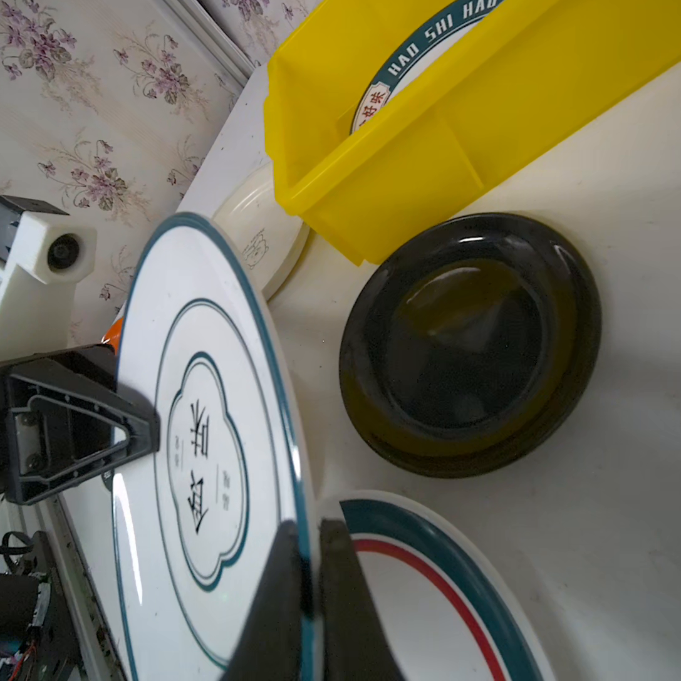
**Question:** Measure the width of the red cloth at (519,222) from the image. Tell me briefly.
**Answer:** There isn't a red cloth in this view.

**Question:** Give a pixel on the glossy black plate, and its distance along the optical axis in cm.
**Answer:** (472,346), 24.0 centimetres

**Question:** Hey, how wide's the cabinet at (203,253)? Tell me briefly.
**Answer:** I can't find the cabinet in this picture.

